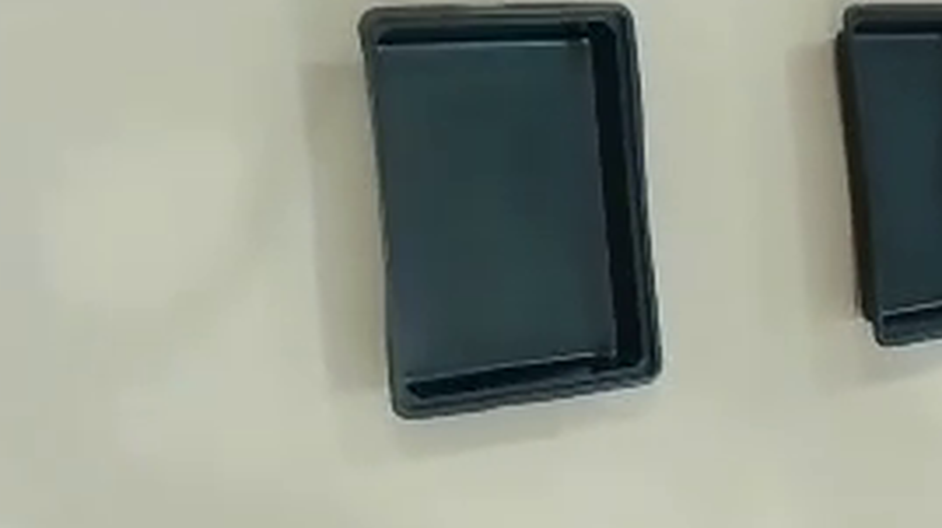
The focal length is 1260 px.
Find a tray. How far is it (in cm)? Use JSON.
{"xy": [513, 176], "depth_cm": 62.2}
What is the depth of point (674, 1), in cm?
65.4
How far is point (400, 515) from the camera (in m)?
0.608
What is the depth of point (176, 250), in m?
0.556
